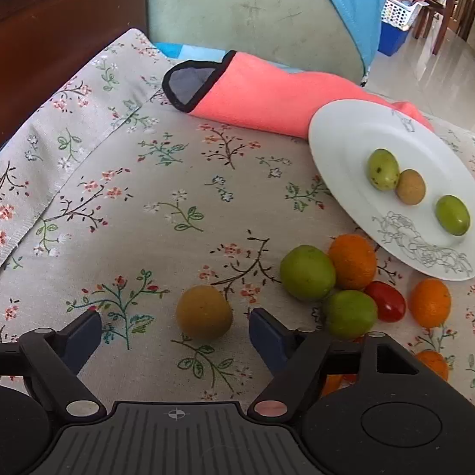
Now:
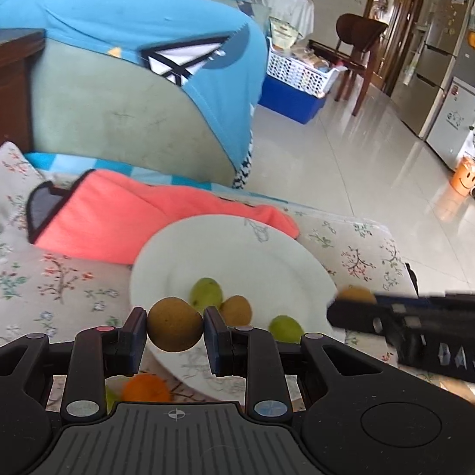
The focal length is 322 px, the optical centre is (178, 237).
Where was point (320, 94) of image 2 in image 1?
[404, 27]
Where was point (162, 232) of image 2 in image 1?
[325, 108]
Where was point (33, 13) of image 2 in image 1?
out of view
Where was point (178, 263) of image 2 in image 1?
[345, 138]
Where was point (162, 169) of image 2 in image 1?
[294, 64]
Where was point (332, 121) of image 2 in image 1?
[412, 58]
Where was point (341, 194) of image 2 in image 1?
hidden
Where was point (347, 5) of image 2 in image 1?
out of view
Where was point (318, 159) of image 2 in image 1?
[407, 91]
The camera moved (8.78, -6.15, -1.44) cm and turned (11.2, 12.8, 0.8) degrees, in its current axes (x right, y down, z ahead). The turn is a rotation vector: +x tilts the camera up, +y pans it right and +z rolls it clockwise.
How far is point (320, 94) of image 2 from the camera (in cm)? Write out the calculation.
Match in image 1: (404, 27)
Lens distortion: too large to triangulate
Depth by eye: about 147.6 cm
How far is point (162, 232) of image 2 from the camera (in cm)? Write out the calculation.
Match in image 1: (325, 108)
Lens distortion: too large to triangulate
Depth by eye: about 31.7 cm
